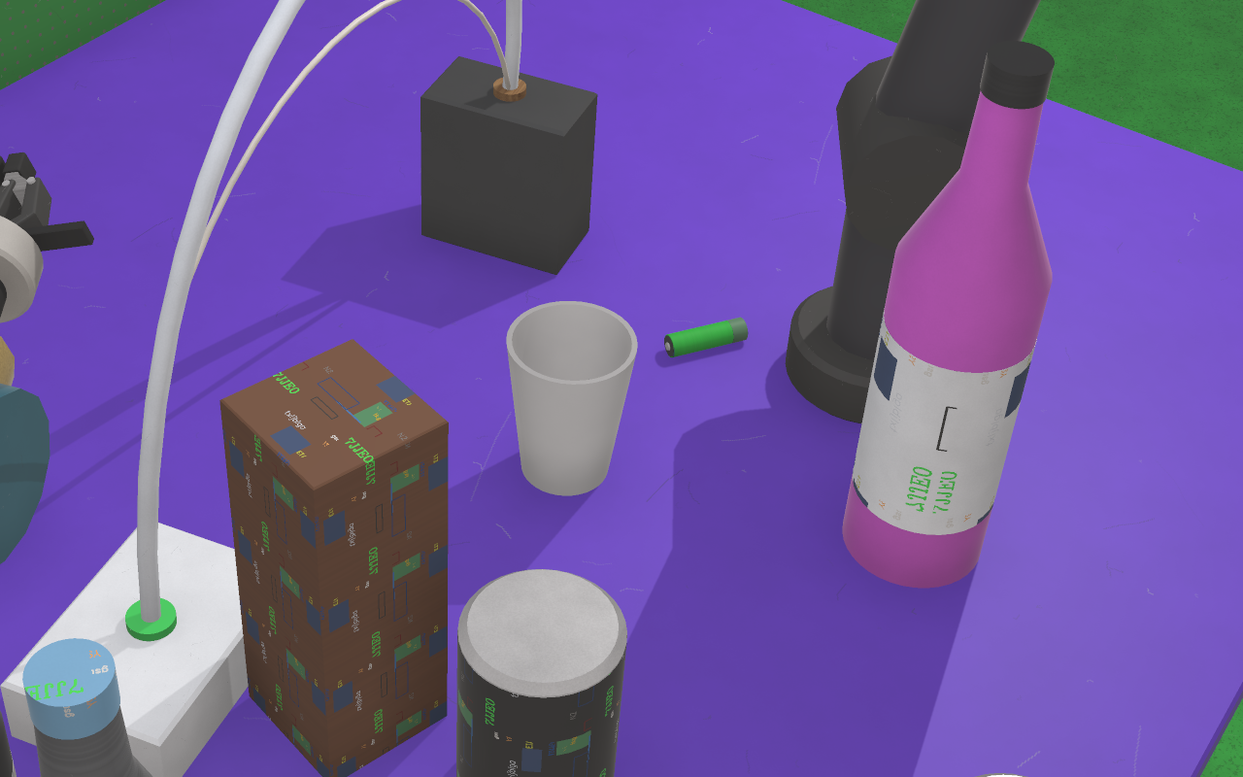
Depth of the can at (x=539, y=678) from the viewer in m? 0.807m.
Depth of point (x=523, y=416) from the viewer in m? 1.019m.
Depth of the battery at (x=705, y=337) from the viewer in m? 1.143m.
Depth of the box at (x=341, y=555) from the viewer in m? 0.802m.
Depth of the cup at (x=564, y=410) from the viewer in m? 0.998m.
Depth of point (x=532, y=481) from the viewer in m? 1.052m.
